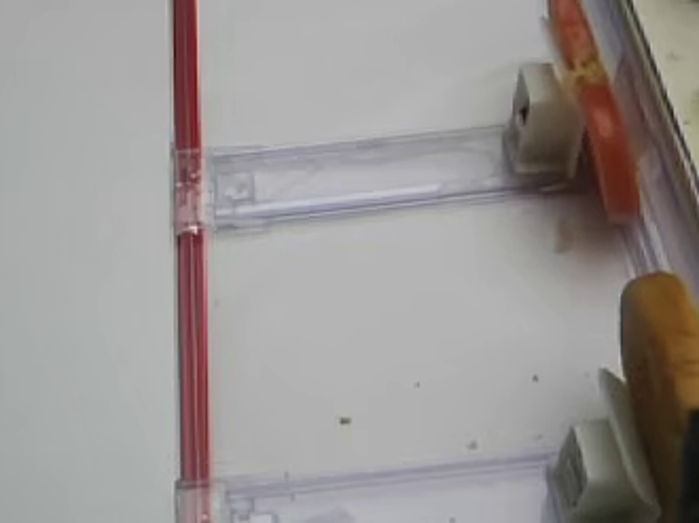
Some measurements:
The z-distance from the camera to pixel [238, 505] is 33.9 centimetres.
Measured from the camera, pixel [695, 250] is 38.0 centimetres away.
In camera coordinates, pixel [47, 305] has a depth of 38.3 centimetres.
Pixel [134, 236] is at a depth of 39.8 centimetres.
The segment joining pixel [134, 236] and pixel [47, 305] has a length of 4.2 centimetres.
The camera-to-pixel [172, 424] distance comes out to 35.6 centimetres.
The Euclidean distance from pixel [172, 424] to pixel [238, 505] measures 3.8 centimetres.
